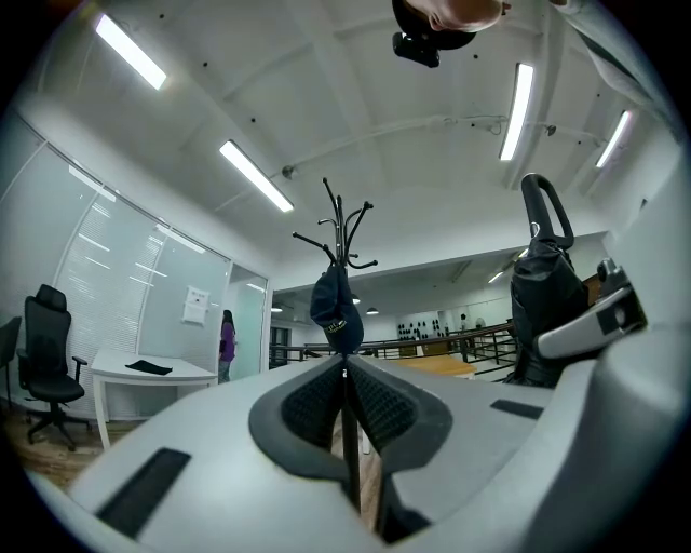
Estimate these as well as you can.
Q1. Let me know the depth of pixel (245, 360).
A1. About 280 centimetres.

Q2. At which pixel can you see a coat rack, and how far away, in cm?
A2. (343, 243), 68 centimetres

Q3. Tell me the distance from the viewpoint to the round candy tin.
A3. I don't see any round candy tin in this image.

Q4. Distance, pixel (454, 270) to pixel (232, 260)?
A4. About 649 centimetres.

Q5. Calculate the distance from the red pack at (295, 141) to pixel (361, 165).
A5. I don't see any red pack in this image.

